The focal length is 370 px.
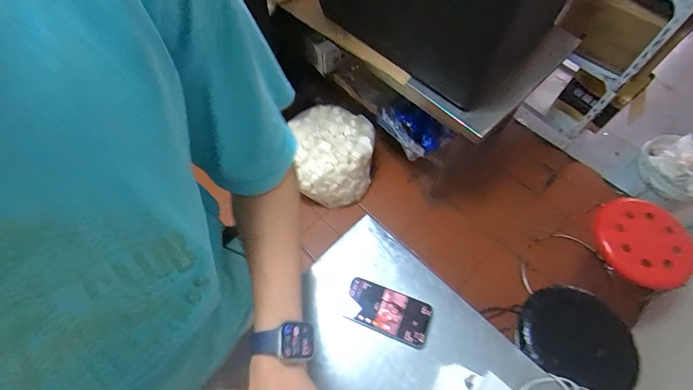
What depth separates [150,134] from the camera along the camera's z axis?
0.725 ft

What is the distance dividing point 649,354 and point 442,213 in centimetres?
86.5

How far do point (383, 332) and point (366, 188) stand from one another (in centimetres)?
98.9

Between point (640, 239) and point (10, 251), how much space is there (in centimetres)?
139.6

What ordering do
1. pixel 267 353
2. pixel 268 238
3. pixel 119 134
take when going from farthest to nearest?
1. pixel 268 238
2. pixel 267 353
3. pixel 119 134

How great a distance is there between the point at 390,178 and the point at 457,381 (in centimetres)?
121.6

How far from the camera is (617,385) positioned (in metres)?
0.852

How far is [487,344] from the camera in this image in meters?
0.582

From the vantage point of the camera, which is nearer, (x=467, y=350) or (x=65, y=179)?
(x=65, y=179)

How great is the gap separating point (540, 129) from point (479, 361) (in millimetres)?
1747

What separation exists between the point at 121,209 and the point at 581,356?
41.69 inches

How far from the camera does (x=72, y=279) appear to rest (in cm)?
22.2

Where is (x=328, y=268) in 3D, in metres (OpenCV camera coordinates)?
(-0.031, 0.123, 0.618)

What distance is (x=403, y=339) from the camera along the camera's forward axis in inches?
22.66

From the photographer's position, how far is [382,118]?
151.5cm

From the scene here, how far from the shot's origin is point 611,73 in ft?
4.899

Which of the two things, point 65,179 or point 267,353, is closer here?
point 65,179

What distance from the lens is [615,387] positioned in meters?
0.850

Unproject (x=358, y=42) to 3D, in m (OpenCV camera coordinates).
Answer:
(0.041, -0.532, 1.278)

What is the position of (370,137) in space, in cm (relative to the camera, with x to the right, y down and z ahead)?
(9.7, -23.4, 149.6)

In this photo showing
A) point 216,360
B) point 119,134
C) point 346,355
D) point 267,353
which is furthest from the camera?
point 346,355

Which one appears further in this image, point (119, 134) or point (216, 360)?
point (216, 360)

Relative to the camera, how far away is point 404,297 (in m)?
0.601
